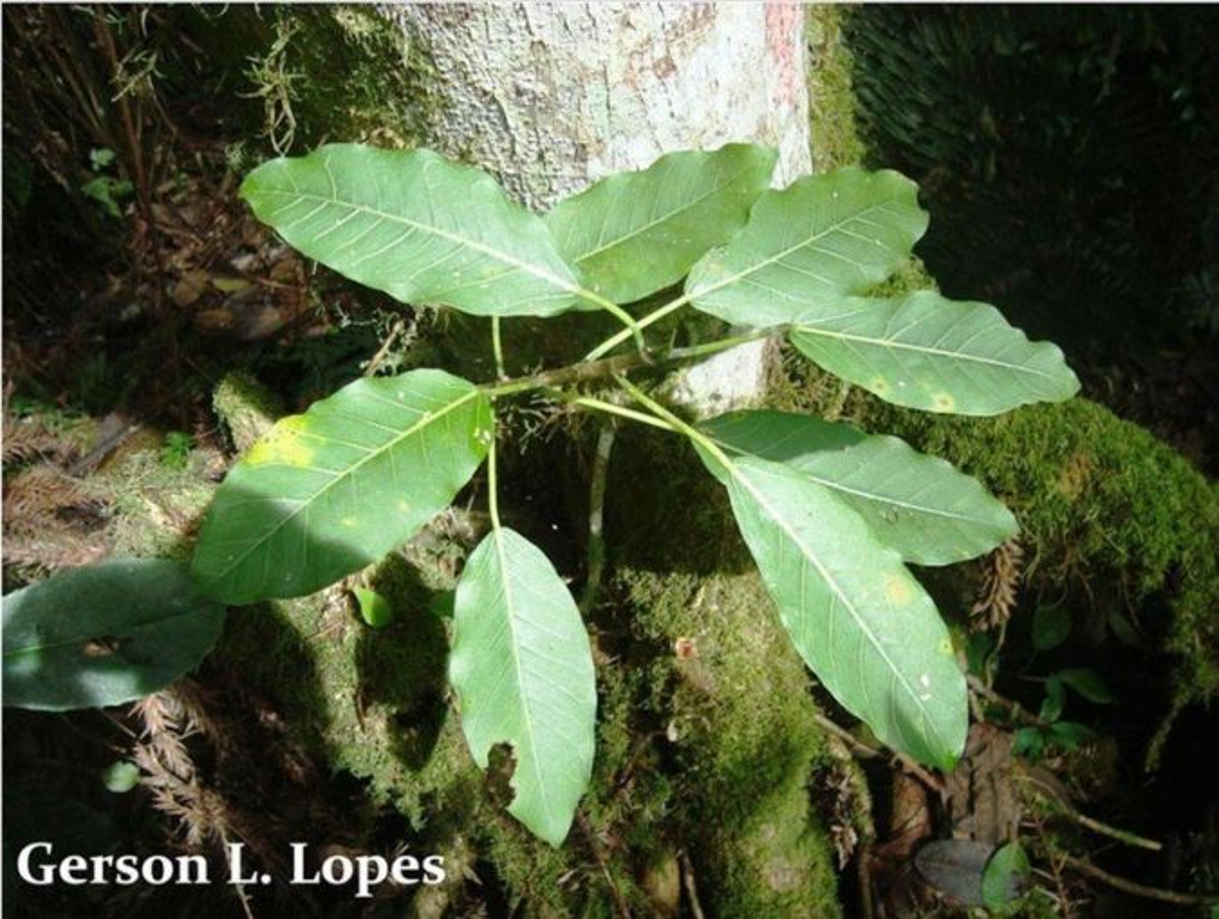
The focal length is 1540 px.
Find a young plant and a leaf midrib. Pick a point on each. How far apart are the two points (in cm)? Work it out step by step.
Young plant: at (763, 463), depth ≈ 68.0 cm
Leaf midrib: at (436, 232), depth ≈ 68.6 cm
Gap across the image ≈ 17.8 cm
Depth gap = 68.6 − 68.0 = 0.6 cm
Distance = √(gap across the image² + depth gap²) = √(17.8² + 0.6²) = 17.8 cm
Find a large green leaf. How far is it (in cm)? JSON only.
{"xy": [416, 228], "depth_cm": 68.6}
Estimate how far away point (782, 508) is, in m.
0.67
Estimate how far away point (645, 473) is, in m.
0.83
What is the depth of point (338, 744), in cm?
85.9
